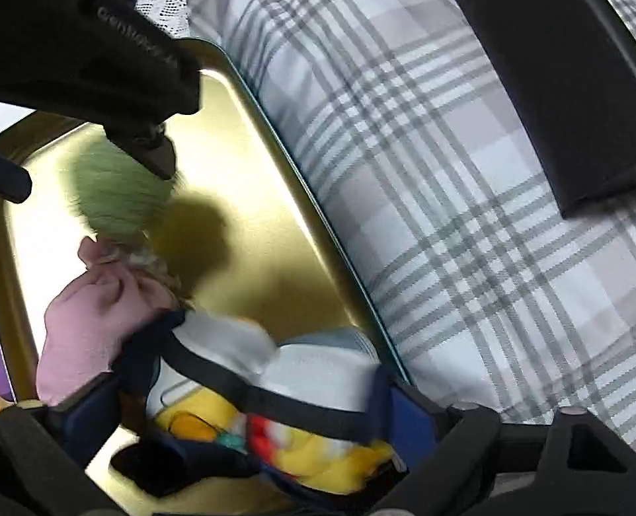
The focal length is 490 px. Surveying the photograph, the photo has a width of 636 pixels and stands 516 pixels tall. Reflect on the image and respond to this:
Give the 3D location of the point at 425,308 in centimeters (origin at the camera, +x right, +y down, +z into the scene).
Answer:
(5.1, 2.4, 23.1)

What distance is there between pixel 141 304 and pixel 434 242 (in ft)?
0.484

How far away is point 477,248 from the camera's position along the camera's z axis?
8.49 inches

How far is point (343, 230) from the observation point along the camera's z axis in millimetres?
263

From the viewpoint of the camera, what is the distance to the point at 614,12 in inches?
6.78

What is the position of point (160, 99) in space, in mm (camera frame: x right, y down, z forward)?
(-46, -48, 137)

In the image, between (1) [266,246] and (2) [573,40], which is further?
(1) [266,246]

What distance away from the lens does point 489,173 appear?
223mm

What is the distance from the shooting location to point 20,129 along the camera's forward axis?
29.7 cm

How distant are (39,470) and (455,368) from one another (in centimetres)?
19.3

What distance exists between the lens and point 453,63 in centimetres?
24.0

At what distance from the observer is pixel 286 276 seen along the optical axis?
0.932 ft

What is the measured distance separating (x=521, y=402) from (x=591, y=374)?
36 mm

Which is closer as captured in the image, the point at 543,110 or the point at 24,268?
the point at 543,110

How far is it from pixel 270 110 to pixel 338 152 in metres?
0.066

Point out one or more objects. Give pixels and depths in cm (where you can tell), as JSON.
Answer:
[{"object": "tray", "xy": [297, 194], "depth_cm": 29.4}, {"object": "stuffed doll", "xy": [272, 400]}]

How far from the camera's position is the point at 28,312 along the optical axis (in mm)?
277

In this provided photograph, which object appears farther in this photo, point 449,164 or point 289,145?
point 289,145
